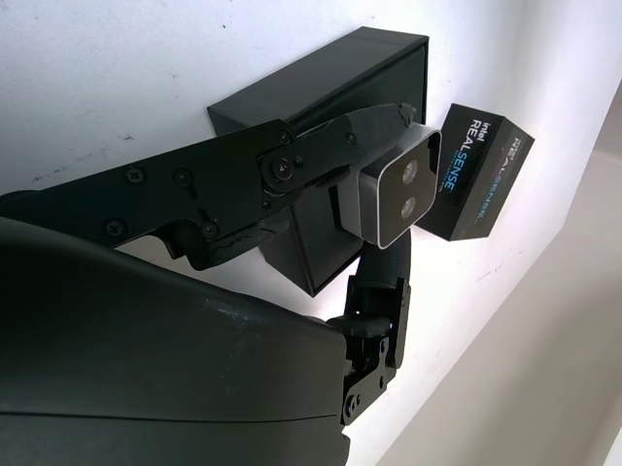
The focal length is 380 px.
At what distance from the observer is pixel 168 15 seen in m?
0.122

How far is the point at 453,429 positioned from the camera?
79.5 centimetres

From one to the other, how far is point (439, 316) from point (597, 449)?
0.636 meters

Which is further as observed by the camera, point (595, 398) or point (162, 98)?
point (595, 398)

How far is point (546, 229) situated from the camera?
30.91 inches

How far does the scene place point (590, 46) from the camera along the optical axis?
0.446m

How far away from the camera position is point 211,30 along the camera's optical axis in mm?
133

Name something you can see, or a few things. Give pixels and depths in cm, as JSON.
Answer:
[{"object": "box", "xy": [321, 88], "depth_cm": 13.7}]

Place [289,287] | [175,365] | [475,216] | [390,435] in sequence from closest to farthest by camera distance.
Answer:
[175,365] → [289,287] → [475,216] → [390,435]

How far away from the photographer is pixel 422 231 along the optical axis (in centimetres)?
33.1

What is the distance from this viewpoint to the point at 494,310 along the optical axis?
0.751m

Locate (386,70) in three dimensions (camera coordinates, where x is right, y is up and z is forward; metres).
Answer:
(0.026, 0.063, 0.147)

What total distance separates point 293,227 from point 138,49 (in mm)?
79

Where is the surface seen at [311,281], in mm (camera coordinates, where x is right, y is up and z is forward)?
(-3, -21, 172)

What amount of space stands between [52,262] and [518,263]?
792 millimetres

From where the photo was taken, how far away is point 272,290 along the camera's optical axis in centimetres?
21.4

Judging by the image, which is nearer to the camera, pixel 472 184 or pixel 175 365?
pixel 175 365

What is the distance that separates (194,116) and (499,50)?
25.5cm
